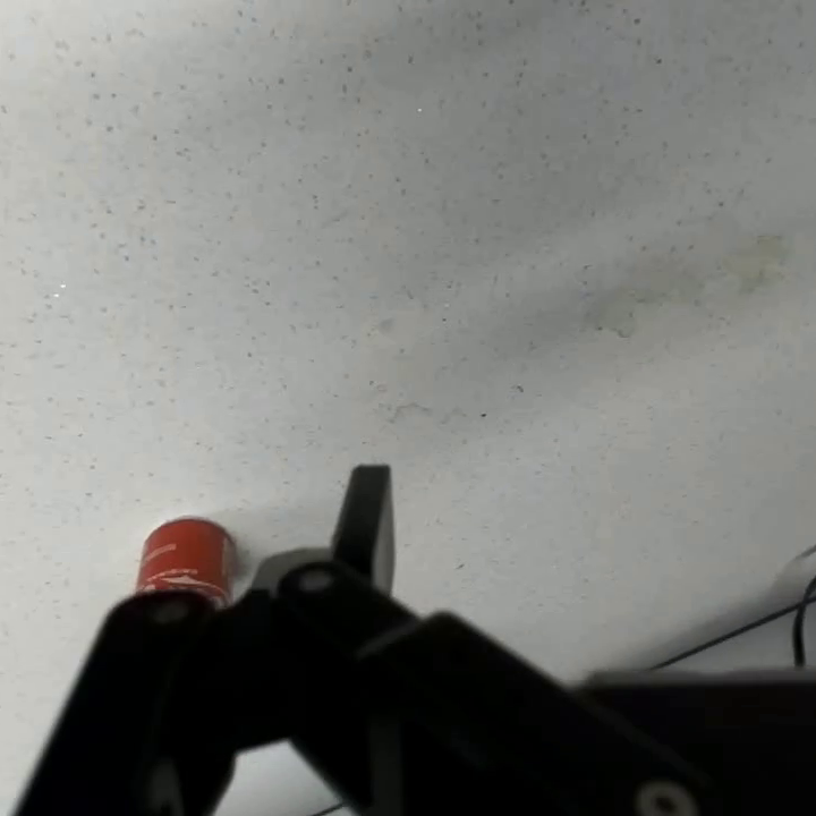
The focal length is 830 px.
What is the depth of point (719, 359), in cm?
55.6
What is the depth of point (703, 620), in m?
0.687
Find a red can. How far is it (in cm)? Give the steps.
Location: (186, 559)
Opposite edges: (143, 550), (230, 567)
Size in the image = √((230 − 143)² + (567 − 550)²) = 89 px
True size ≈ 5.5 cm
Distance = focal length × true size ÷ size in the image = 830 × 5.5 ÷ 89 = 51.3 cm
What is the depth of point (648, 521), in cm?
61.7
